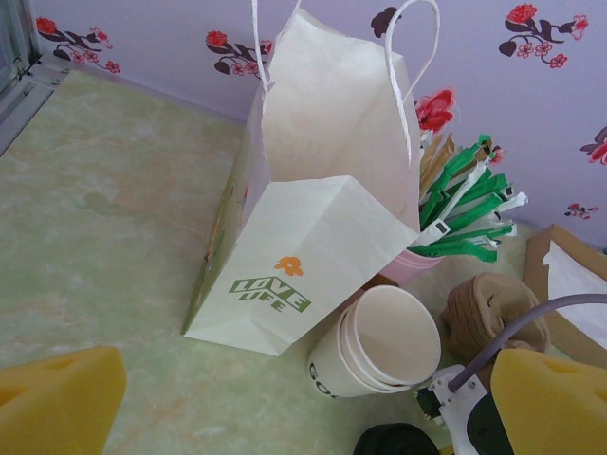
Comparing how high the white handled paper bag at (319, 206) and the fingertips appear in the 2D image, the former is higher.
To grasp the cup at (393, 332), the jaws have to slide right.
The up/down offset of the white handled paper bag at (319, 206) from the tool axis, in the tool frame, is 3.2 cm down.
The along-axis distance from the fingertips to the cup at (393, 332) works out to 21.1 cm.
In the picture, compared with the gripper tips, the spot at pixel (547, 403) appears lower.
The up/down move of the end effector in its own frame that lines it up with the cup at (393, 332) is 20.5 cm down.
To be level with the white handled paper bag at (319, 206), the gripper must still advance 14.6 cm.
